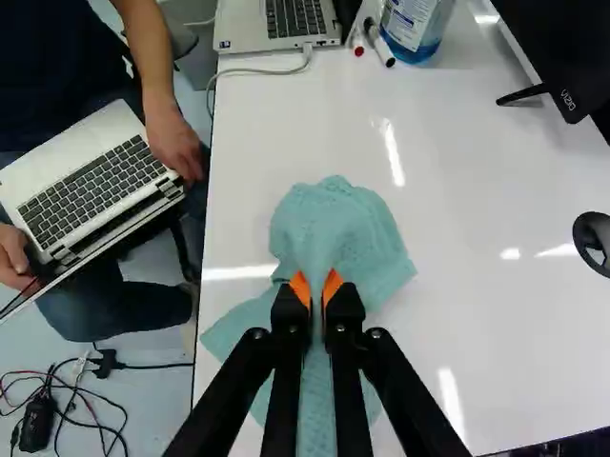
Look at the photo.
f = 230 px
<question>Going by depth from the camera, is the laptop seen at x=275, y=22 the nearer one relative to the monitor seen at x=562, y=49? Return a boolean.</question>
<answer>False</answer>
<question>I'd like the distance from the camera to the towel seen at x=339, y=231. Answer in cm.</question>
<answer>16.6 centimeters.</answer>
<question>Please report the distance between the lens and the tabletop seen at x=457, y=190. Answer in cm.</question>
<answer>30.2 centimeters.</answer>
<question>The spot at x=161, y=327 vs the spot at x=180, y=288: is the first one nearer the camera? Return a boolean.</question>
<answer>True</answer>
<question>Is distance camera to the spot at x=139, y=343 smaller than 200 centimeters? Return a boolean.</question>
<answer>True</answer>
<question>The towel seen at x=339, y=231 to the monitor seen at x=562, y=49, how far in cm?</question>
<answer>41.5 centimeters.</answer>
